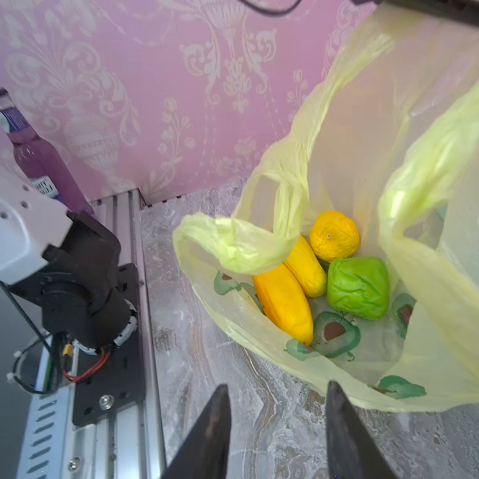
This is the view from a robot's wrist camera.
The correct sideways move for the gripper to avoid the green fruit near column 359, row 274 is to the left.
Moving the long yellow fruit near column 280, row 293 over to the green fruit near column 359, row 274 requires a horizontal shift in the frame to the right.
